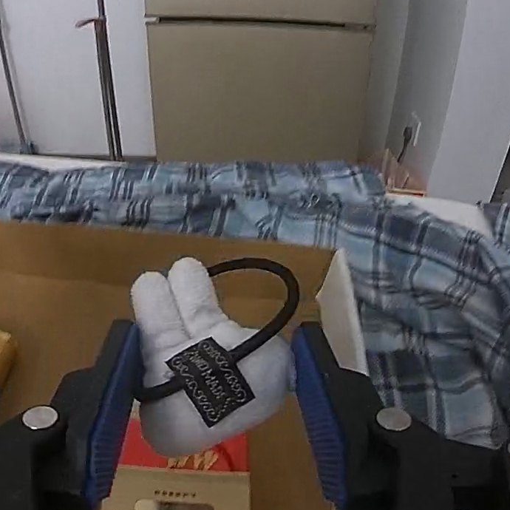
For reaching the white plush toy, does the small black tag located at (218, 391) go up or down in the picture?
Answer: up
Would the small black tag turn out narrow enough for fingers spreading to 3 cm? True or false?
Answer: true
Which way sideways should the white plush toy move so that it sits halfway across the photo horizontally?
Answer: right
